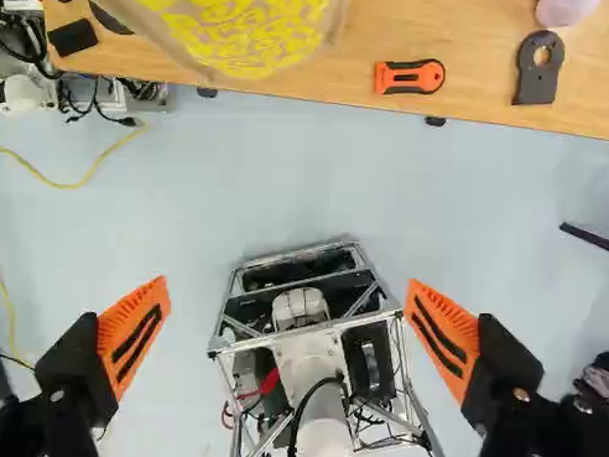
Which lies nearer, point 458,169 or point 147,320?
point 147,320

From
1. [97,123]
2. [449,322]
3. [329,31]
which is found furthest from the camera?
[97,123]

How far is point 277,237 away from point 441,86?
3.045 ft

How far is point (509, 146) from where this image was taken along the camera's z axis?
50.01 inches

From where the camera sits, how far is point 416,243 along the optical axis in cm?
137.7

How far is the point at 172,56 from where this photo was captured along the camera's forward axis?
30.6 cm

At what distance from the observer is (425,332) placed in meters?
0.162

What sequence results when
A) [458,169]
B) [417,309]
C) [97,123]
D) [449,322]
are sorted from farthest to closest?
[458,169], [97,123], [417,309], [449,322]

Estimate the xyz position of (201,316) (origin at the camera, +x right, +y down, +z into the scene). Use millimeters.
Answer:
(-497, 421, 1399)

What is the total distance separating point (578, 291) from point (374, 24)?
6.010ft

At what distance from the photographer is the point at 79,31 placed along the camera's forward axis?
1.257 feet

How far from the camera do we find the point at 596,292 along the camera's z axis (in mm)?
1597

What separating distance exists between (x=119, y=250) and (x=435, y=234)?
1395 mm

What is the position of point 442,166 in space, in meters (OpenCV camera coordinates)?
(0.570, -0.258, 1.265)

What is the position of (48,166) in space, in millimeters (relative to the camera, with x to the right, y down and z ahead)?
(-997, -241, 1076)

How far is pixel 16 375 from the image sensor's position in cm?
141.0

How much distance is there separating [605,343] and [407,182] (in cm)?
158.1

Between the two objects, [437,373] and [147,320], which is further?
[437,373]

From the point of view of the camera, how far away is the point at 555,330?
5.425 ft

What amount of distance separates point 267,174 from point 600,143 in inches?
55.93

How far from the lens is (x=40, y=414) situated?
0.322 ft

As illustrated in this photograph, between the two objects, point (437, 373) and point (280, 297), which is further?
point (437, 373)

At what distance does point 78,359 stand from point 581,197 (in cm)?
185.4
